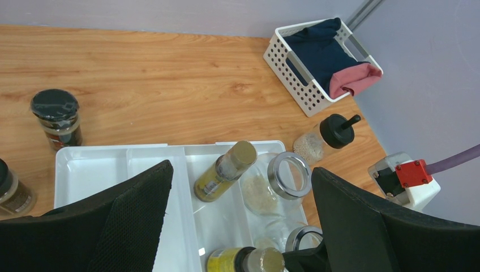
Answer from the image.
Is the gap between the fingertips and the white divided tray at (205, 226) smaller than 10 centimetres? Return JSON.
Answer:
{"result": false}
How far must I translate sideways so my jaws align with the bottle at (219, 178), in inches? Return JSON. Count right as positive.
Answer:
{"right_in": -1.3}
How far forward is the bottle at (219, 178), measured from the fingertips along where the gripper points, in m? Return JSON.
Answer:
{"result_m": 0.076}
